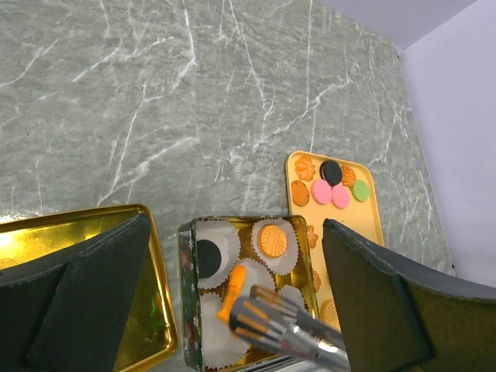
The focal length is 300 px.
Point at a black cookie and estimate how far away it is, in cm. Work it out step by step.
Pixel: (208, 254)
Opposite edges: (208, 240), (210, 276)
Size in pixels = √((210 − 208)² + (276 − 240)²) = 36 px
Real size ≈ 4.3 cm
Depth = focal length × real size ÷ size in pixels = 300 × 4.3 ÷ 36 = 35.8 cm
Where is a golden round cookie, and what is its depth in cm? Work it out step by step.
Pixel: (271, 241)
Opposite edges: (272, 224), (272, 257)
Size in pixels = 257 − 224 = 33 px
Real size ≈ 4.7 cm
Depth = focal length × real size ÷ size in pixels = 300 × 4.7 ÷ 33 = 42.7 cm
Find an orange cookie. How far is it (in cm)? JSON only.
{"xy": [233, 283], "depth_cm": 36.5}
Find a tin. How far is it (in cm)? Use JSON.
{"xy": [184, 294], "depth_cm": 34.9}
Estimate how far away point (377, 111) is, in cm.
71.4
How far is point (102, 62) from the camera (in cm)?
38.7
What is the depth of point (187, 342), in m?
0.34
